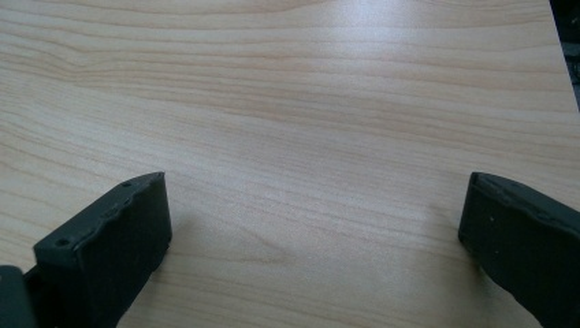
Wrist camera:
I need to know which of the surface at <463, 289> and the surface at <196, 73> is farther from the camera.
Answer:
the surface at <196, 73>
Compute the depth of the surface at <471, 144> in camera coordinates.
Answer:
approximately 4.4 in
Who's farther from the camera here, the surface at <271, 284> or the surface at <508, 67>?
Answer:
the surface at <508, 67>
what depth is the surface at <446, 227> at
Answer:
approximately 3.9 in
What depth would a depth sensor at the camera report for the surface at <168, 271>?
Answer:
approximately 3.7 in
